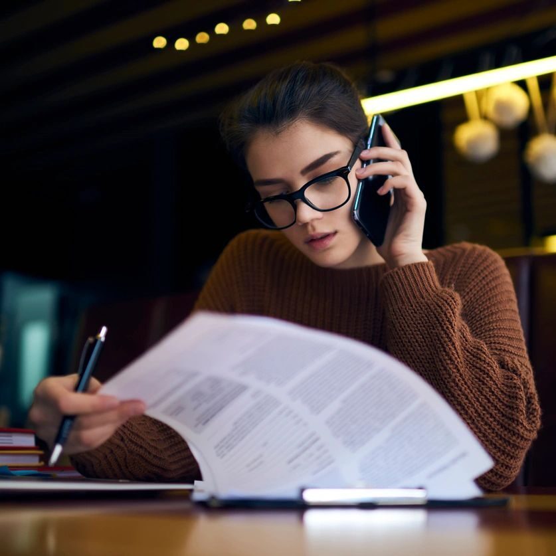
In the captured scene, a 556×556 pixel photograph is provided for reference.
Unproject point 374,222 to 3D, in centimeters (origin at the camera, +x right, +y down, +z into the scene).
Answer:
(18, -10, 127)

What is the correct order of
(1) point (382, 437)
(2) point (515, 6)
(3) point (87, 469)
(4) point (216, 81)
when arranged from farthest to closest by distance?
(4) point (216, 81)
(2) point (515, 6)
(3) point (87, 469)
(1) point (382, 437)

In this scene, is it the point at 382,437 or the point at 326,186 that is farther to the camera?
the point at 326,186

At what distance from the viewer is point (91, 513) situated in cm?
62

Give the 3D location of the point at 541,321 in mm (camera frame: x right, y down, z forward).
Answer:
(594, 97, 1554)

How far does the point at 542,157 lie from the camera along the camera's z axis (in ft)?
12.2

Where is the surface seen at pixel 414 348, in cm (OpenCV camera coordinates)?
(21, 11, 108)

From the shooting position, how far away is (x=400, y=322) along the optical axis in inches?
43.1

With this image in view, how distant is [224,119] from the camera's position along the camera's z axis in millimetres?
1505

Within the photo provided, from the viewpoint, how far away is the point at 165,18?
438 cm

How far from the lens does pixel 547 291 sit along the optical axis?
1558mm

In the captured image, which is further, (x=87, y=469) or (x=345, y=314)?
(x=345, y=314)

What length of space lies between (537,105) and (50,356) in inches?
208

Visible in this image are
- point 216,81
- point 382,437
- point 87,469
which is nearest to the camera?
point 382,437

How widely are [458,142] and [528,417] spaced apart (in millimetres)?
3448

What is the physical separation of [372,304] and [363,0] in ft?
10.4

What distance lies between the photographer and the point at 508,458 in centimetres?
100

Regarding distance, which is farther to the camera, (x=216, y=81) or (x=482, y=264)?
(x=216, y=81)

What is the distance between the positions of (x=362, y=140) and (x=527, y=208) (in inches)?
162

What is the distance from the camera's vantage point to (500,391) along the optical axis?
1.01m

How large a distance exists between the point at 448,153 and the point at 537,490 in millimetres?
5841

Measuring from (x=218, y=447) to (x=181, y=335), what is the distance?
17cm

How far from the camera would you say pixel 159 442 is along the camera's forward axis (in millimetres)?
1098
